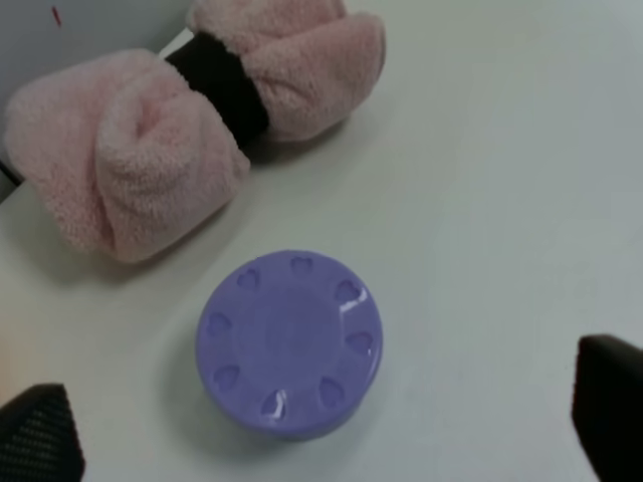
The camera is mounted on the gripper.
- farther from camera (the spot at (x=169, y=391) vs the spot at (x=379, y=82)): the spot at (x=379, y=82)
- closer to camera (the spot at (x=423, y=39) vs the spot at (x=136, y=157)): the spot at (x=136, y=157)
- farther one between the spot at (x=352, y=336) and the spot at (x=342, y=193): the spot at (x=342, y=193)
